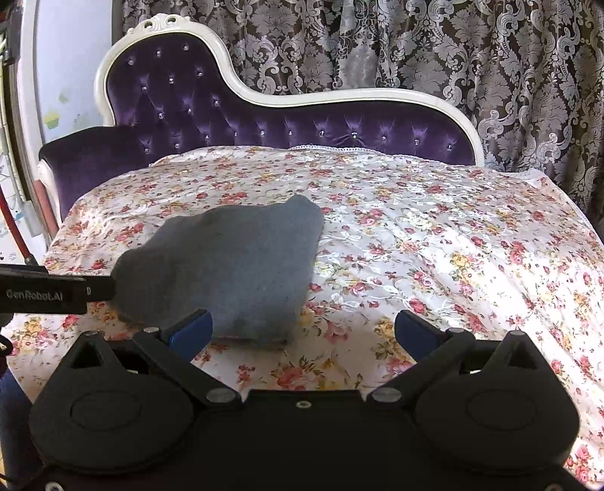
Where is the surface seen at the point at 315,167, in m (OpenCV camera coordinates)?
(0.021, -0.189, 0.633)

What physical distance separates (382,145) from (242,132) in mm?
433

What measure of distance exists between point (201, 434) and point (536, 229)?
58.3cm

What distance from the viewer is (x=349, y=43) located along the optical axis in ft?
2.096

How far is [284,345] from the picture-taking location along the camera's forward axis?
0.740ft

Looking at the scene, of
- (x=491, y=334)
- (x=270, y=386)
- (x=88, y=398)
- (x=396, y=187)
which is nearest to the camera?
(x=88, y=398)

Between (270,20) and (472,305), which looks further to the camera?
(270,20)

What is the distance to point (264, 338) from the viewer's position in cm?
20.3

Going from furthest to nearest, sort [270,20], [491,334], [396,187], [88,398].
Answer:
[270,20] > [396,187] > [491,334] > [88,398]

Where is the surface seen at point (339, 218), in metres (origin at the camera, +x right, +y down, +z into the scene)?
(0.052, -0.047, 0.427)

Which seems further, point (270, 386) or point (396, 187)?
point (396, 187)

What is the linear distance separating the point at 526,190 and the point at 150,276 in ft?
2.677

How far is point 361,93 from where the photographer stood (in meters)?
0.717

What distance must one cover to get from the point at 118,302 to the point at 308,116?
73.1 cm

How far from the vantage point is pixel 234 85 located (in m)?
0.788

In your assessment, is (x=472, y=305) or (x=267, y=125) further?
(x=267, y=125)

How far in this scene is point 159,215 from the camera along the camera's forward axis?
0.444 metres

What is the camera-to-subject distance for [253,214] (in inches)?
14.04

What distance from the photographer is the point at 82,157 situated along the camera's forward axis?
58.4cm

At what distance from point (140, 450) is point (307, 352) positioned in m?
0.196

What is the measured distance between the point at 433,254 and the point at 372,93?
1.864ft

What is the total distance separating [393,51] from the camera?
2.145 ft

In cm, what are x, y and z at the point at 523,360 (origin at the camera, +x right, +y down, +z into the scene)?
(7.0, 3.6, 6.5)
